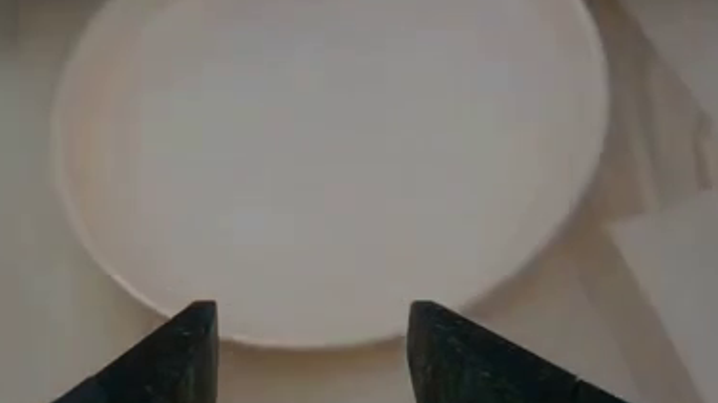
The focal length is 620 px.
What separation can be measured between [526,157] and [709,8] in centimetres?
8.9

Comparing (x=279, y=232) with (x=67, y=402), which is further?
(x=279, y=232)

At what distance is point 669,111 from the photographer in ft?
0.716

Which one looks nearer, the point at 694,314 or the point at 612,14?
the point at 694,314

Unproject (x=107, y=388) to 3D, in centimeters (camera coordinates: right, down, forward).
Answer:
(-2.9, 2.2, 6.7)

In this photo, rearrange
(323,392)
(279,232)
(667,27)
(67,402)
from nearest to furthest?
(67,402), (323,392), (279,232), (667,27)

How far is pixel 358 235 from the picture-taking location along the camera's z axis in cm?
20.3

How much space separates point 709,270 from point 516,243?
5.4cm

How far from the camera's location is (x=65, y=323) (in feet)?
0.638

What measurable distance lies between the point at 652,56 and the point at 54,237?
8.61 inches

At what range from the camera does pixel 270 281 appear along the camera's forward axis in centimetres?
19.7

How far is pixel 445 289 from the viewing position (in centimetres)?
19.3

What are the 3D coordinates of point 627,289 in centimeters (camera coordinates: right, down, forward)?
(7.7, 2.6, 19.1)

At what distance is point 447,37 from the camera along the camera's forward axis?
0.783 feet

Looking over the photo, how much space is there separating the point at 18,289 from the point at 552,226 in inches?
6.92

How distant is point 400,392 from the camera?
18.0 centimetres

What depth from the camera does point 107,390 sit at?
0.067 metres

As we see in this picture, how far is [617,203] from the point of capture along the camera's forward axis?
8.04 inches

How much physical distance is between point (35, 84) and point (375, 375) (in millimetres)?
183

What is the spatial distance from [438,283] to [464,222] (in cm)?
2.3

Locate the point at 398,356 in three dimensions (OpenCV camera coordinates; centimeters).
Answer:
(1.1, 4.6, 18.5)

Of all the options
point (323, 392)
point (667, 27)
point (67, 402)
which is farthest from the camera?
point (667, 27)
